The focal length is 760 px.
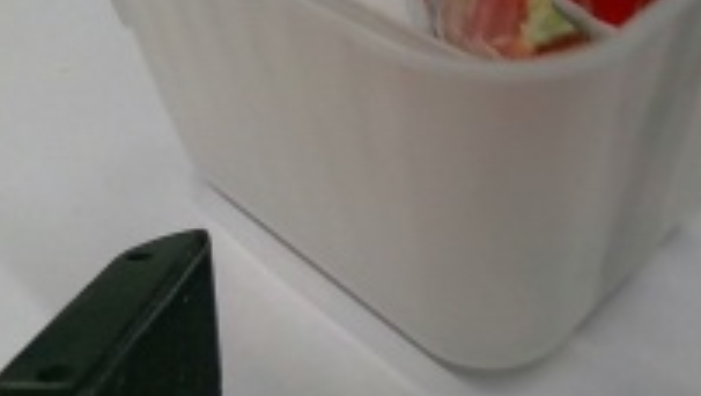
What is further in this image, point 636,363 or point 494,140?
point 636,363

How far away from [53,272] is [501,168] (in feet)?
0.471

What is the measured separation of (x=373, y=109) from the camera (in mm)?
122

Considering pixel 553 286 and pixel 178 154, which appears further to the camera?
pixel 178 154

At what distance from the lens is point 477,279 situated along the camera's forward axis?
142mm

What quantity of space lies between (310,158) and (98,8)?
0.658 feet

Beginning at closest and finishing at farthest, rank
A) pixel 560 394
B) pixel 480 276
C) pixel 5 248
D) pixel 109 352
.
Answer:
pixel 109 352
pixel 480 276
pixel 560 394
pixel 5 248

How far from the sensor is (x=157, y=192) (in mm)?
232

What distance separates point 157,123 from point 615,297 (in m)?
0.157

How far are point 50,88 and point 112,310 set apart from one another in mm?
222

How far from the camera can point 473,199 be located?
0.404 feet

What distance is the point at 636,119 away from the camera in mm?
124

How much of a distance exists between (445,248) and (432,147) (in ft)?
0.086

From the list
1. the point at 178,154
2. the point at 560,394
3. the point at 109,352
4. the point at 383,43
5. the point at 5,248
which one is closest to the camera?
the point at 109,352

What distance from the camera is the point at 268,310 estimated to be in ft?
0.638

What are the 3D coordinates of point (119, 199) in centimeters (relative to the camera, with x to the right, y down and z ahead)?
(-6.8, 0.1, 23.1)

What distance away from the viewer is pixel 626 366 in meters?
0.173

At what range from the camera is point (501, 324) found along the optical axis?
0.153m

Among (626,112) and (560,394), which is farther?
(560,394)

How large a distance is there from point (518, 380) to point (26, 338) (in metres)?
0.123

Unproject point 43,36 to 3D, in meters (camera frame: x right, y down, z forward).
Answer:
(-0.118, -0.063, 0.306)

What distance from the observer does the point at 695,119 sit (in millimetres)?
151

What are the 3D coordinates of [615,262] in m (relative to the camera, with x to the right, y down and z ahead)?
(0.061, 0.015, 0.169)
